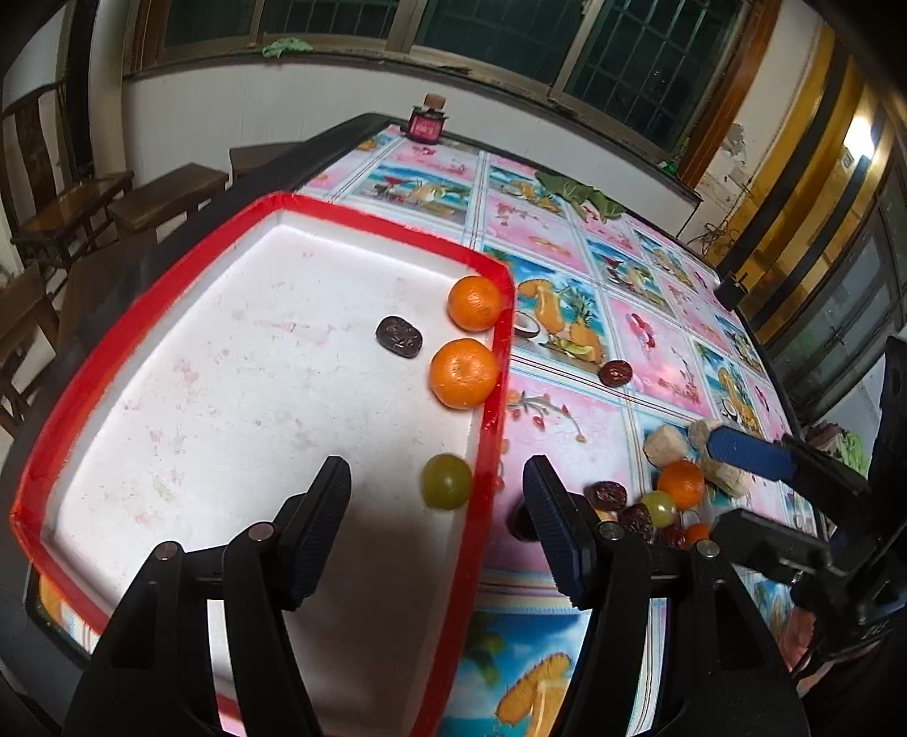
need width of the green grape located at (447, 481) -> Around 2.3 cm, I'd say.
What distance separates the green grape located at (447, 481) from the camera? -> That's 14.5 cm.
